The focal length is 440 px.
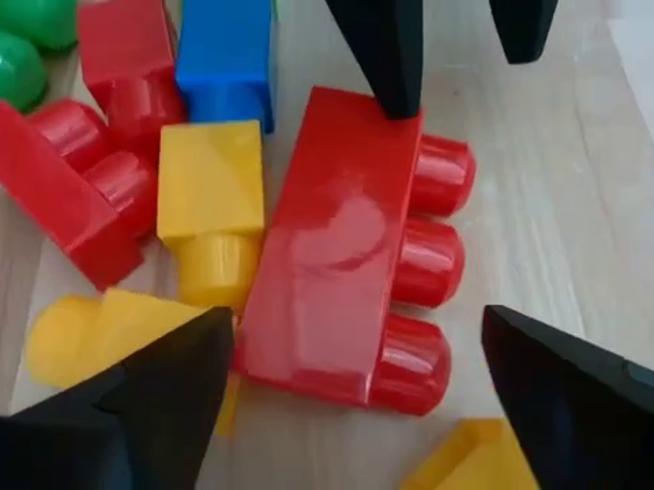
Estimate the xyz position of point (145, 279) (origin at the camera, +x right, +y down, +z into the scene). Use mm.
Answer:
(-60, 12, 145)

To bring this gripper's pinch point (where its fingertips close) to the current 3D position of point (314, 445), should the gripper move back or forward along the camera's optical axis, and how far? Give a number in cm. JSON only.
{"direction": "forward", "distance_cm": 2.0}

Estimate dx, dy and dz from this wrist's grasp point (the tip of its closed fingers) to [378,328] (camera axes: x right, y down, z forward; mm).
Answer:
(5, 2, 1)

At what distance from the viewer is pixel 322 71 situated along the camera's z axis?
0.180 m

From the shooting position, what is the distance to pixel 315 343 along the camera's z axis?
0.109 metres

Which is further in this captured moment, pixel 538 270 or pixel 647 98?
pixel 647 98

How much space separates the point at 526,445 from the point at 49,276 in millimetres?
146

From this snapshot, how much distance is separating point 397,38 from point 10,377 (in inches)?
5.86

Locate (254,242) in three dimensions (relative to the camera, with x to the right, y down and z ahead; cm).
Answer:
(-2.1, -0.1, 12.5)

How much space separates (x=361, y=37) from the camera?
11.4 centimetres

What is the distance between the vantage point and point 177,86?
0.462 ft

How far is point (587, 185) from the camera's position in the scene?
165mm

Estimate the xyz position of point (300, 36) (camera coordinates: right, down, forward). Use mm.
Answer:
(-11, -88, 186)

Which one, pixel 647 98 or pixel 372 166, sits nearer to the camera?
pixel 372 166

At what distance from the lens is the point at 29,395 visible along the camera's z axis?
131 millimetres

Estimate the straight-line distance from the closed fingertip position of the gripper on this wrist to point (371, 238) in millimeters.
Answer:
23

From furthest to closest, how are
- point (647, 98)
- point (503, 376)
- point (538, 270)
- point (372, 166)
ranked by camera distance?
point (647, 98) → point (538, 270) → point (372, 166) → point (503, 376)

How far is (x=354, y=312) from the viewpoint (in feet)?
0.367

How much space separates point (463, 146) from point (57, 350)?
0.131 metres

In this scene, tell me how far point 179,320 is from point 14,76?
0.114 meters

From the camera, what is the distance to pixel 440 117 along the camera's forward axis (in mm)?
173

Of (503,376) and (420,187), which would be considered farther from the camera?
(420,187)

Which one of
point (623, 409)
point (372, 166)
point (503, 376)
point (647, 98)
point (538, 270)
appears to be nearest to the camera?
point (623, 409)

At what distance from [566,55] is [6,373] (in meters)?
0.238

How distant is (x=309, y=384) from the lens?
0.347 feet

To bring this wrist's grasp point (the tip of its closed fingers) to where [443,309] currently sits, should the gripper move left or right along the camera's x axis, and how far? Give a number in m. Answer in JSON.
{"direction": "right", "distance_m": 0.030}

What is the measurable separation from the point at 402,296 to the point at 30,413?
9.3cm
